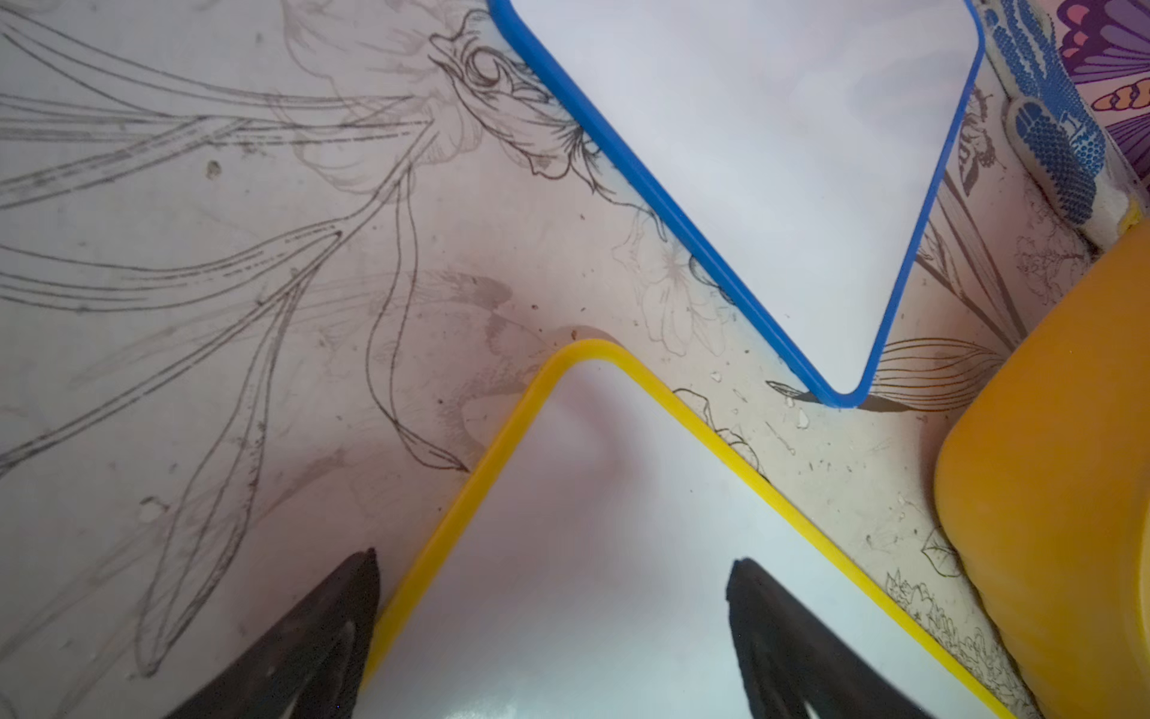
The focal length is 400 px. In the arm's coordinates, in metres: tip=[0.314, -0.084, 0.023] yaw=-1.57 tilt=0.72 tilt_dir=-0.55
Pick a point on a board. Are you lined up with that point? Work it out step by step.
Board: pixel (557, 610)
Going straight down, the gripper lands at: (531, 556)
Gap right in the image ≈ 0.008 m
Gap up in the image ≈ -0.014 m
Image right, in the arm's axes = (cos(yaw), sin(yaw)) = (cos(-1.57), sin(-1.57)) = (0.001, -1.000)
Image up, in the arm's axes = (-sin(yaw), cos(yaw)) = (1.000, 0.001)
Move = gap right × image right + gap up × image up = 0.008 × (0.001, -1.000) + (-0.014) × (1.000, 0.001) = (-0.014, -0.008) m
New position = tip + move = (0.314, -0.084) + (-0.014, -0.008) = (0.300, -0.092) m
Length of the move = √((-0.014)² + (-0.008)²) = 0.016 m
Lined up (within 0.02 m)? 0.016 < 0.02, so yes
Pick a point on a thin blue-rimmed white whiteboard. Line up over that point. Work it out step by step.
Thin blue-rimmed white whiteboard: pixel (776, 115)
Going straight down, the gripper lands at: (531, 556)
Gap right in the image ≈ 0.107 m
Gap up in the image ≈ 0.151 m
Image right, in the arm's axes = (cos(yaw), sin(yaw)) = (cos(-1.57), sin(-1.57)) = (0.001, -1.000)
Image up, in the arm's axes = (-sin(yaw), cos(yaw)) = (1.000, 0.001)
Move = gap right × image right + gap up × image up = 0.107 × (0.001, -1.000) + 0.151 × (1.000, 0.001) = (0.151, -0.107) m
New position = tip + move = (0.314, -0.084) + (0.151, -0.107) = (0.465, -0.191) m
Length of the move = √(0.151² + (-0.107)²) = 0.185 m
Lined up already (within 0.02 m)? 0.185 ≥ 0.02, so no
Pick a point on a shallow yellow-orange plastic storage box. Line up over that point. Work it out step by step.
Shallow yellow-orange plastic storage box: pixel (1032, 473)
Going straight down, the gripper lands at: (531, 556)
Gap right in the image ≈ 0.184 m
Gap up in the image ≈ 0.015 m
Image right, in the arm's axes = (cos(yaw), sin(yaw)) = (cos(-1.57), sin(-1.57)) = (0.001, -1.000)
Image up, in the arm's axes = (-sin(yaw), cos(yaw)) = (1.000, 0.001)
Move = gap right × image right + gap up × image up = 0.184 × (0.001, -1.000) + 0.015 × (1.000, 0.001) = (0.015, -0.184) m
New position = tip + move = (0.314, -0.084) + (0.015, -0.184) = (0.329, -0.268) m
Length of the move = √(0.015² + (-0.184)²) = 0.185 m
Lined up already (within 0.02 m)? 0.185 ≥ 0.02, so no
